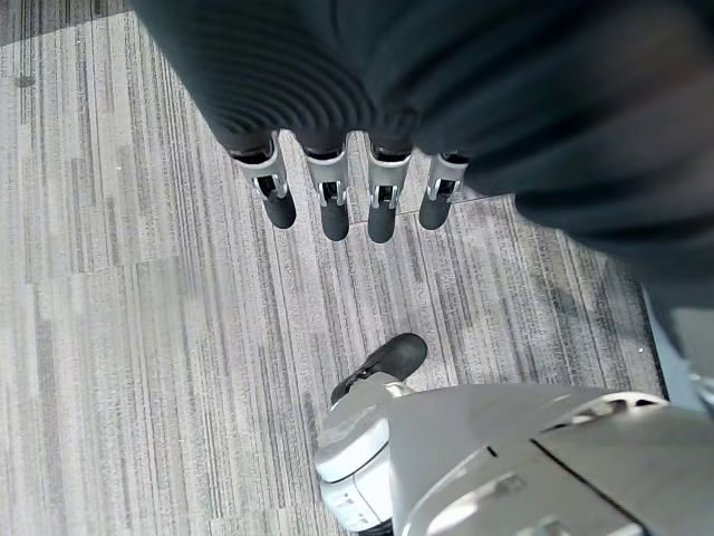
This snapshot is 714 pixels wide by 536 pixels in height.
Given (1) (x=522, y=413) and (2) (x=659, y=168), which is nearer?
(2) (x=659, y=168)

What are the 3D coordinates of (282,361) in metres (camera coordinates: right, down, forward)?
(-0.135, 0.122, 0.579)

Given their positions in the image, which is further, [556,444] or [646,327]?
[646,327]

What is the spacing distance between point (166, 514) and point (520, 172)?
0.716 metres

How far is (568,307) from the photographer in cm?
55.8

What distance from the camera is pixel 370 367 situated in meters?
0.528

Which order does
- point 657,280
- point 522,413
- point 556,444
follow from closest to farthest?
1. point 657,280
2. point 556,444
3. point 522,413

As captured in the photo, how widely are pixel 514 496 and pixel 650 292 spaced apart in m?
0.077

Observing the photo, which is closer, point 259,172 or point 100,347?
point 259,172

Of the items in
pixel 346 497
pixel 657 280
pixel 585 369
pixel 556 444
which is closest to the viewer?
pixel 657 280

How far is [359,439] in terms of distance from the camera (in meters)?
0.262

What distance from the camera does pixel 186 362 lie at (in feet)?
1.933

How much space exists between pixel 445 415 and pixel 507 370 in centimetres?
40.9

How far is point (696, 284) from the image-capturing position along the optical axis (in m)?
0.080

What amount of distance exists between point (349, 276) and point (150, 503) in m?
0.487

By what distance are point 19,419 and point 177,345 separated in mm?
302

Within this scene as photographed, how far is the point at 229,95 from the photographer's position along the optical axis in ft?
0.261

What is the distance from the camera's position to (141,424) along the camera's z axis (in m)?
0.582

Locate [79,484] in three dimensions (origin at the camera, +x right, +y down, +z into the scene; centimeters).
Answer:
(-46.8, 32.4, 57.6)

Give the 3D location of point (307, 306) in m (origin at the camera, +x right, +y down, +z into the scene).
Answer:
(-0.096, 0.032, 0.586)

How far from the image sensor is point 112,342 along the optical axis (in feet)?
1.969

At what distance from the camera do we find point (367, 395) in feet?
1.107

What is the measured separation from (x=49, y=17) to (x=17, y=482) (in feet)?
2.801
